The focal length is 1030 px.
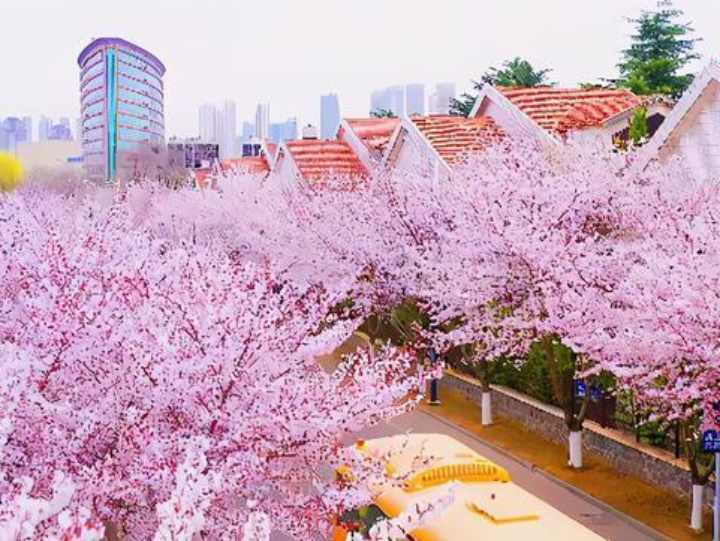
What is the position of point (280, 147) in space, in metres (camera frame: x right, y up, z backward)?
(-4.70, 7.27, -60.69)

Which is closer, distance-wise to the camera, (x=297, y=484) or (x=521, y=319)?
(x=297, y=484)

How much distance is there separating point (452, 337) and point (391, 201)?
376 inches

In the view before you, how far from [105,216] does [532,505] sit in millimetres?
31678

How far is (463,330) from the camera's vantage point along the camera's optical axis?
980 inches

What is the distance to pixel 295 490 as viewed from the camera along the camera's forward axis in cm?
1229

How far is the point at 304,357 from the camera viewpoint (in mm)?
13905

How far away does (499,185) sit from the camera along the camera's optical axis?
84.2ft

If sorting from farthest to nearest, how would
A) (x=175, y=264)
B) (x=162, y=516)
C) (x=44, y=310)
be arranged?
(x=175, y=264)
(x=44, y=310)
(x=162, y=516)

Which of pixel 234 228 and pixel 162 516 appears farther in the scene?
pixel 234 228

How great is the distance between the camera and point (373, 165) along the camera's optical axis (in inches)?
2000

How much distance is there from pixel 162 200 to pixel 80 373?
58008mm

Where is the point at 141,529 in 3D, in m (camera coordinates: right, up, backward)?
(-2.40, -2.84, -11.18)

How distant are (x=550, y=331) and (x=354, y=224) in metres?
14.1

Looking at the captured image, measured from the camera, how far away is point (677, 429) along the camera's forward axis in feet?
67.3

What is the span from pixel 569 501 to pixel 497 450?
14.1 feet

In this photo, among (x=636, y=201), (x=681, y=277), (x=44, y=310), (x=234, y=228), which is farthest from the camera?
(x=234, y=228)

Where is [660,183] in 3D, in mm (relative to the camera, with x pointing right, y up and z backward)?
(7123, 2057, -24560)

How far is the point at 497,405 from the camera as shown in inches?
1133

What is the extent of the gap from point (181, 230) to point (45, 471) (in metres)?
50.3

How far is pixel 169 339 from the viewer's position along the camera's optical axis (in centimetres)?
1188

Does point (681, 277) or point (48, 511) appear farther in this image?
point (681, 277)

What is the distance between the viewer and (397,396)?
506 inches
